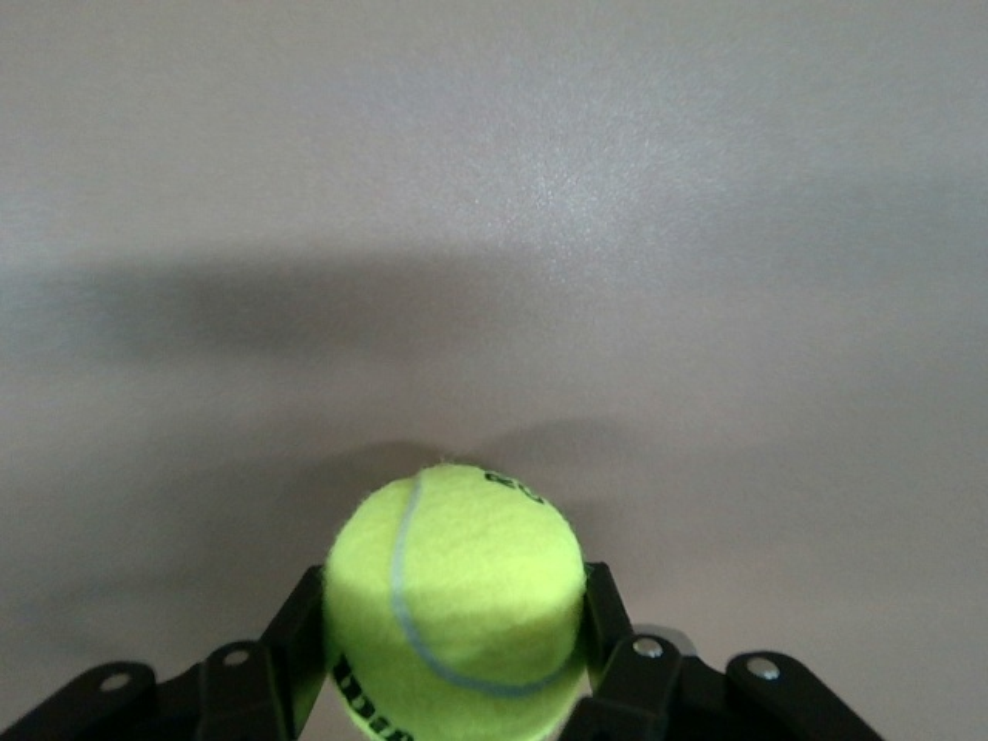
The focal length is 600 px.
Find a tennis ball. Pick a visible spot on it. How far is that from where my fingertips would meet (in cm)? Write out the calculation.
Where the fingertips would meet: pixel (458, 590), depth ~ 16.4 cm
Tennis ball: pixel (456, 595), depth ~ 12.3 cm
Ahead = object depth - fingertip depth = 12.3 - 16.4 = -4.1 cm
Right of the fingertips ~ 0.2 cm
Down from the fingertips ~ -1.4 cm
Total distance = sqrt(ahead**2 + right**2 + down**2) = sqrt((-4.1)**2 + 0.2**2 + (-1.4)**2) = 4.3 cm
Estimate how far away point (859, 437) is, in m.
0.195
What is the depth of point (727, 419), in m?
0.190
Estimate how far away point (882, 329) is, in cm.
18.8
